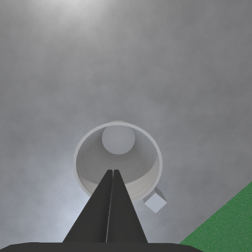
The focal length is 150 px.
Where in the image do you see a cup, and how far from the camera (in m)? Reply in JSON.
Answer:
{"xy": [120, 156], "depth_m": 0.250}

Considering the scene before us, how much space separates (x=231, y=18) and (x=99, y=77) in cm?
21.6

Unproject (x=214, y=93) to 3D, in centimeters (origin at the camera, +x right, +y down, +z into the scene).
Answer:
(14.2, -5.2, 25.1)

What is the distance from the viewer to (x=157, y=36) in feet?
0.760

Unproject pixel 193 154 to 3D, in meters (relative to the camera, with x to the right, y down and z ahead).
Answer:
(0.117, 0.051, 0.267)

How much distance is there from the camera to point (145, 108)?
0.818 feet

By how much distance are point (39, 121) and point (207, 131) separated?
0.285m

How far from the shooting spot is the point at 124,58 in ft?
0.770

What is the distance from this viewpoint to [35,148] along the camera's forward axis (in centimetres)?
25.2

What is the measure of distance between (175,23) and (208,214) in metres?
0.337

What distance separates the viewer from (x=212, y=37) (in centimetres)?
23.6

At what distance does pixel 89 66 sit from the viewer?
234 mm

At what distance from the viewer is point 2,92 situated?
23.4 cm

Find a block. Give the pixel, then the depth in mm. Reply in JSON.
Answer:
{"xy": [155, 200], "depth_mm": 248}

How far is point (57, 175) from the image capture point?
262 millimetres
